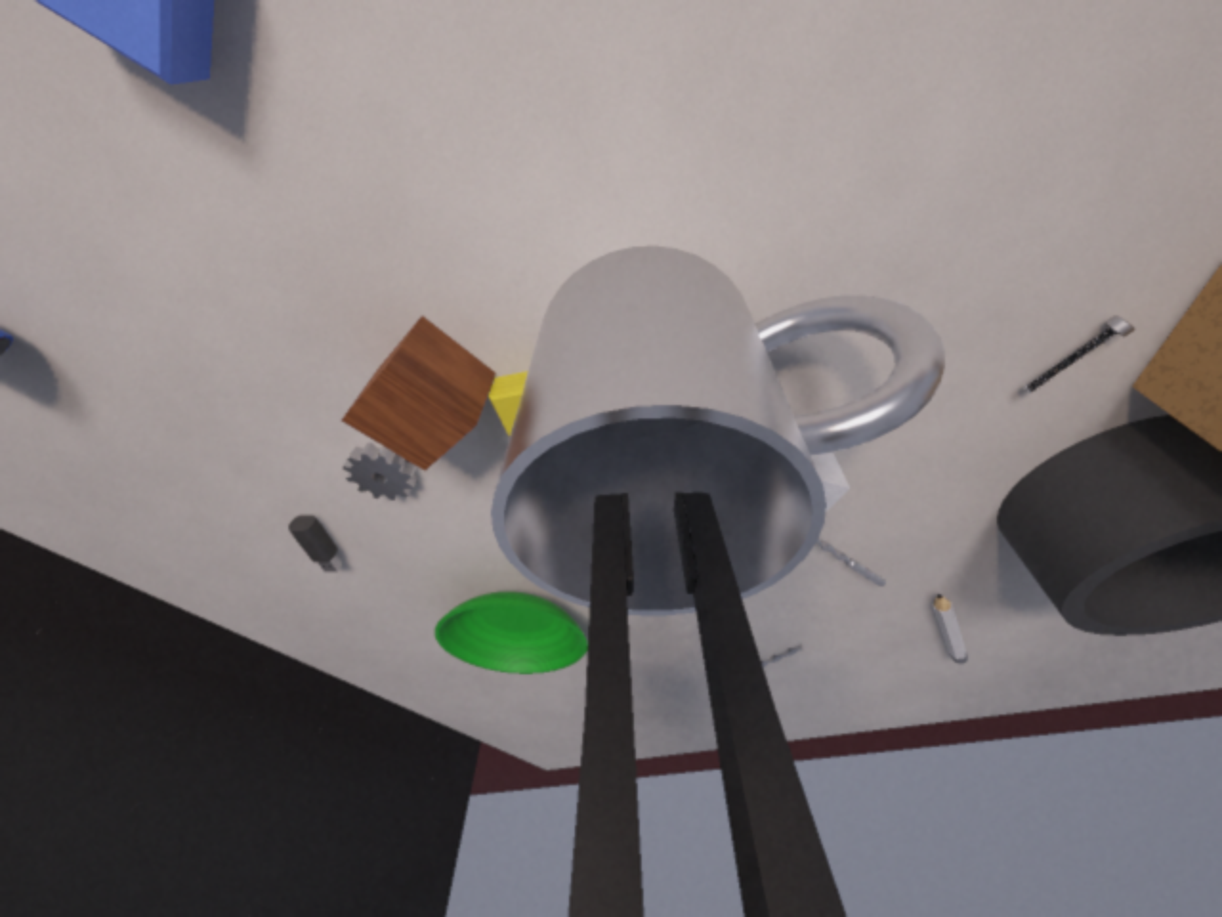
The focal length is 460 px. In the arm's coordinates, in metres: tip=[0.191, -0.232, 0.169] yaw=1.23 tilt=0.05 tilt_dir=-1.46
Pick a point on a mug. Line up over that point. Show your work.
Mug: at (692, 365)
Where the gripper would land: (642, 340)
Offset right in the image ≈ 0.007 m
Offset up in the image ≈ 0.030 m (measured parallel to the ground, though from here the point appears below the landing spot)
Image right, in the arm's axes = (cos(yaw), sin(yaw)) = (cos(1.23), sin(1.23)) = (0.334, 0.942)
Image up, in the arm's axes = (-sin(yaw), cos(yaw)) = (-0.942, 0.334)
Move = offset right · image right + offset up · image up = 0.007 · (0.334, 0.942) + 0.030 · (-0.942, 0.334) = (-0.026, 0.017) m
New position = tip + move = (0.191, -0.232) + (-0.026, 0.017) = (0.165, -0.215) m
Length of the move = √((-0.026)² + 0.017²) = 0.031 m
Lined up before the move (within 0.02 m)? 0.031 ≥ 0.02, so no
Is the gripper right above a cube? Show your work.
Cube: at (422, 396)
Where the gripper would land: (642, 340)
Offset right in the image ≈ -0.071 m
Offset up in the image ≈ -0.004 m
Image right, in the arm's axes = (cos(yaw), sin(yaw)) = (cos(1.23), sin(1.23)) = (0.334, 0.942)
Image up, in the arm's axes = (-sin(yaw), cos(yaw)) = (-0.942, 0.334)
Move = offset right · image right + offset up · image up = -0.071 · (0.334, 0.942) + (-0.004) · (-0.942, 0.334) = (-0.020, -0.068) m
New position = tip + move = (0.191, -0.232) + (-0.020, -0.068) = (0.171, -0.300) m
Length of the move = √((-0.020)² + (-0.068)²) = 0.071 m
Lined up (within 0.02 m)? 0.071 ≥ 0.02, so no
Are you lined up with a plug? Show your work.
Plug: at (316, 541)
Where the gripper would land: (642, 340)
Offset right in the image ≈ -0.167 m
Offset up in the image ≈ -0.112 m
Image right, in the arm's axes = (cos(yaw), sin(yaw)) = (cos(1.23), sin(1.23)) = (0.334, 0.942)
Image up, in the arm's axes = (-sin(yaw), cos(yaw)) = (-0.942, 0.334)
Move = offset right · image right + offset up · image up = -0.167 · (0.334, 0.942) + (-0.112) · (-0.942, 0.334) = (0.050, -0.195) m
New position = tip + move = (0.191, -0.232) + (0.050, -0.195) = (0.241, -0.427) m
Length of the move = √(0.050² + (-0.195)²) = 0.201 m
Lined up (within 0.02 m)? 0.201 ≥ 0.02, so no
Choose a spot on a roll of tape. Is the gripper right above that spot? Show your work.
Roll of tape: at (1119, 522)
Where the gripper would land: (642, 340)
Offset right in the image ≈ 0.179 m
Offset up in the image ≈ -0.057 m
Image right, in the arm's axes = (cos(yaw), sin(yaw)) = (cos(1.23), sin(1.23)) = (0.334, 0.942)
Image up, in the arm's axes = (-sin(yaw), cos(yaw)) = (-0.942, 0.334)
Move = offset right · image right + offset up · image up = 0.179 · (0.334, 0.942) + (-0.057) · (-0.942, 0.334) = (0.113, 0.150) m
New position = tip + move = (0.191, -0.232) + (0.113, 0.150) = (0.304, -0.082) m
Length of the move = √(0.113² + 0.150²) = 0.188 m
Lined up (within 0.02 m)? 0.188 ≥ 0.02, so no
